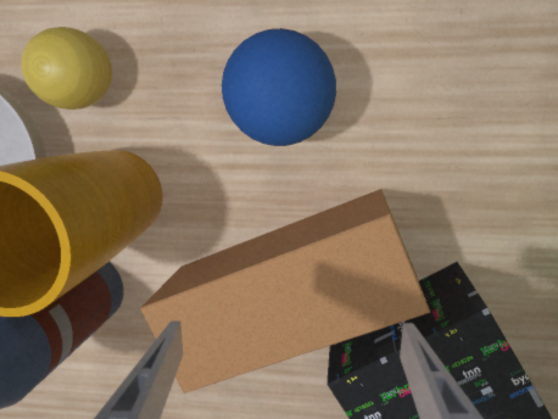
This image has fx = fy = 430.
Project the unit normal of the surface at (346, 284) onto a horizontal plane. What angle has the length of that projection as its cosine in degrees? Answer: 90
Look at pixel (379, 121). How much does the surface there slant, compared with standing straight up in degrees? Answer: 90
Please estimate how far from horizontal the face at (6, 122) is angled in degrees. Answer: 0
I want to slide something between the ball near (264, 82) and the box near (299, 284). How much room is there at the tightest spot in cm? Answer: 4
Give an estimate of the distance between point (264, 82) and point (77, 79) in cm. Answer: 10
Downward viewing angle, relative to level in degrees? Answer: 73
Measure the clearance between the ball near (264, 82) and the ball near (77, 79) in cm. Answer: 7
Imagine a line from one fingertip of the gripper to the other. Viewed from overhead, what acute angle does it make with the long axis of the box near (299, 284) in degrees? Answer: 24
